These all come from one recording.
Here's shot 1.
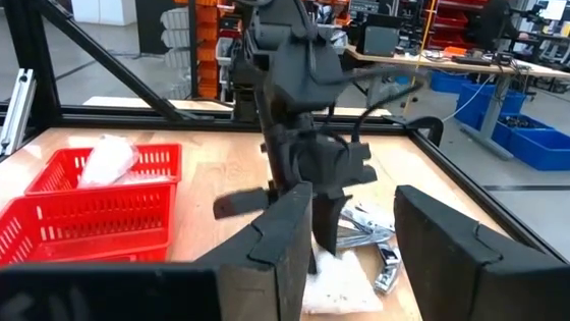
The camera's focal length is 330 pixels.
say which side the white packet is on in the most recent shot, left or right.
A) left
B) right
A) left

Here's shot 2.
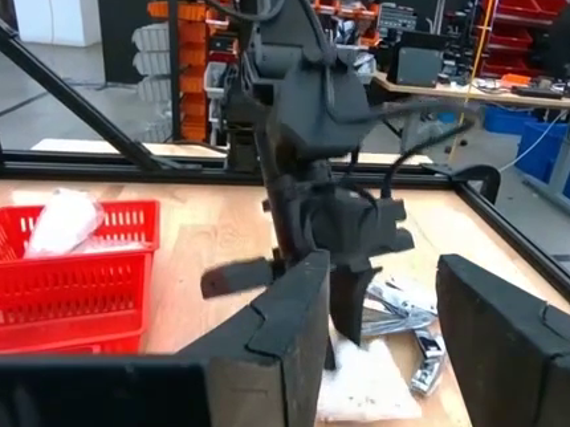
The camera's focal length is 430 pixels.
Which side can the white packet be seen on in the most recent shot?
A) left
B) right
A) left

